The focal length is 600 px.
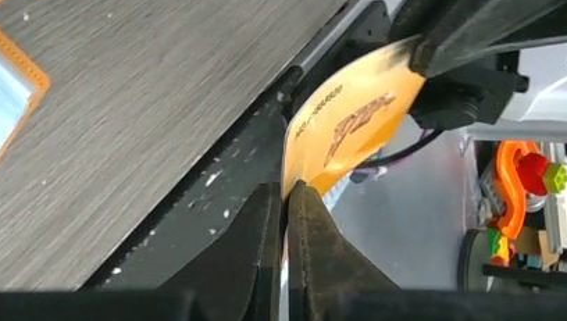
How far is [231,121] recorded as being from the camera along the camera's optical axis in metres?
0.407

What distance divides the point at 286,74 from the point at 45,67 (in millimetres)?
215

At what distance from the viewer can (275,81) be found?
455 mm

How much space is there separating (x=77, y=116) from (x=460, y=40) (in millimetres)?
210

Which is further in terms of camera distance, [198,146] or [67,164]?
[198,146]

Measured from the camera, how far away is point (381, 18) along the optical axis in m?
0.575

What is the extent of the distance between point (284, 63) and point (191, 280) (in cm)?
38.3

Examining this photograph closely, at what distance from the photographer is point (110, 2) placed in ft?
1.029

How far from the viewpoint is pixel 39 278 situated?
0.955ft

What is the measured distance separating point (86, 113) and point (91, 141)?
15 millimetres

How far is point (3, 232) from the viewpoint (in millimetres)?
273

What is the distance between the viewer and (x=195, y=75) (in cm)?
37.3

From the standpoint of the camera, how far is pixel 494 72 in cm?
42.6

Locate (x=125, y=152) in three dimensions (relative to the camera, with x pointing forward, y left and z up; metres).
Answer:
(0.330, 0.086, 0.005)

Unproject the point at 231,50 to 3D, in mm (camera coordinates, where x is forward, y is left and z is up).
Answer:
(402, 35, 75)

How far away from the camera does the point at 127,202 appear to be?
33.4 cm

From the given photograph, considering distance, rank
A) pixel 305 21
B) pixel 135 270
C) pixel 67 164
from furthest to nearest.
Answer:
pixel 305 21 → pixel 135 270 → pixel 67 164

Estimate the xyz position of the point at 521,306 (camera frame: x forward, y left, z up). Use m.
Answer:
(0.034, -0.013, -0.008)

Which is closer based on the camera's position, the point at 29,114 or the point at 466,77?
the point at 29,114

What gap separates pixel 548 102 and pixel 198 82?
249 mm

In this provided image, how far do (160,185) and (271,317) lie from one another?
289mm

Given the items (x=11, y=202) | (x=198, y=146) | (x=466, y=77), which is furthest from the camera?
(x=466, y=77)
